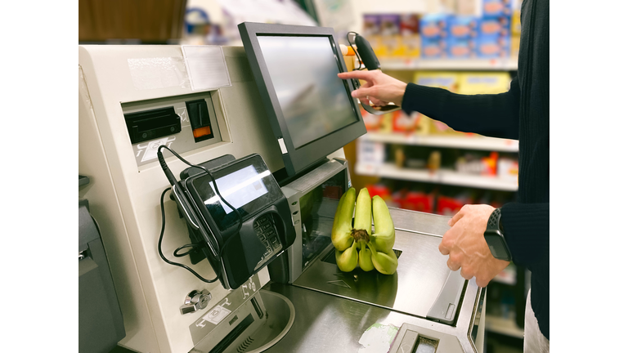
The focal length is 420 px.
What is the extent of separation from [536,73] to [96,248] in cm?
91

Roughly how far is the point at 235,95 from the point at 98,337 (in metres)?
0.57

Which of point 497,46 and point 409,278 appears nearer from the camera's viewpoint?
point 409,278

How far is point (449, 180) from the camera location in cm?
263

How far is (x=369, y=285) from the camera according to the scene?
1.04 m

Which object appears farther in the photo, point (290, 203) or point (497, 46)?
point (497, 46)

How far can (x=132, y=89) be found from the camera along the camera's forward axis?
76cm

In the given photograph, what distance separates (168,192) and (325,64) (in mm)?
629

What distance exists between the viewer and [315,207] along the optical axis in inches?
45.8

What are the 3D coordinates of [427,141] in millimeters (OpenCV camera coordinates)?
(700, -215, 2602)

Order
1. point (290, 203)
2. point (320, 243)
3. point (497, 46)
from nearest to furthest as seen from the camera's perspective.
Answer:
point (290, 203) → point (320, 243) → point (497, 46)

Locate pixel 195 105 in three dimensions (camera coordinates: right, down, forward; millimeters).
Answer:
(-255, -152, 904)

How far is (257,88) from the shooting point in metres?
0.99

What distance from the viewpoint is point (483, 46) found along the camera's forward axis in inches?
92.5

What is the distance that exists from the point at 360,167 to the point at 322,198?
1732 mm

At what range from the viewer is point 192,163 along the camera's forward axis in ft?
2.77

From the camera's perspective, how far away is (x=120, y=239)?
753mm

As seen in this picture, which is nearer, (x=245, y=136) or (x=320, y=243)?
(x=245, y=136)

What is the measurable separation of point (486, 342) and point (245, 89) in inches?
96.9

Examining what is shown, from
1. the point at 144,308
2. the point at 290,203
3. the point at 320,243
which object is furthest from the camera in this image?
the point at 320,243

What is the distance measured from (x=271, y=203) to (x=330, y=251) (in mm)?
423

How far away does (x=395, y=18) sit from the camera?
8.30ft

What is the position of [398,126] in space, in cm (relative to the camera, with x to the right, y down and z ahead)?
(54, -32, 269)
